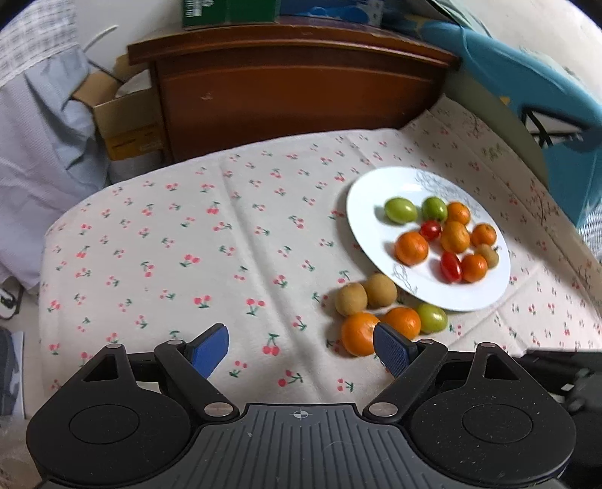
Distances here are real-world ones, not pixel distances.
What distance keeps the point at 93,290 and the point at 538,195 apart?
0.528 m

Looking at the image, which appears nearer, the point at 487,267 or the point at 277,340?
the point at 277,340

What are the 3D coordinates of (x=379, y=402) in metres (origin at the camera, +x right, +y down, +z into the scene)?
(0.020, 0.036, 0.063)

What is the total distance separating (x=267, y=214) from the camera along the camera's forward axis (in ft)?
0.916

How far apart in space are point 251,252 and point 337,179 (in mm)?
146

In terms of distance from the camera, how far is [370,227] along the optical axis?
269 millimetres

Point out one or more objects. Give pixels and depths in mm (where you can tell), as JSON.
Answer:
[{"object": "loose fruit", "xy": [402, 322], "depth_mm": 197}, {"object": "white plate", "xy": [361, 210], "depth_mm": 281}, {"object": "cardboard box", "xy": [120, 124], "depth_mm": 390}, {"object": "dark wooden cabinet", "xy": [294, 87], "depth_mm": 338}, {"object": "blue chair", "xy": [545, 112]}, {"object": "cloth", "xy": [169, 245], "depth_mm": 246}]

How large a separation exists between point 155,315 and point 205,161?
20.5 centimetres

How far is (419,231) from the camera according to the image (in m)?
0.277

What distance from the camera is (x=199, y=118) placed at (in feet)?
1.100

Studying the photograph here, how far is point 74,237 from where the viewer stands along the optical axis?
23.6cm

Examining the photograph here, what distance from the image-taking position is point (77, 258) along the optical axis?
8.74 inches

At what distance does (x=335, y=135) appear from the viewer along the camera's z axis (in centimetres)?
38.3

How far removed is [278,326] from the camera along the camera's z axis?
212 mm

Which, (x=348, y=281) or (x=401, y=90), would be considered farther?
(x=401, y=90)

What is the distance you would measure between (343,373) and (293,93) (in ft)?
1.160

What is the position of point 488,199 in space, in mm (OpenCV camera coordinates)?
(273, -88, 340)

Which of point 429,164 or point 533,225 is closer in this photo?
point 533,225
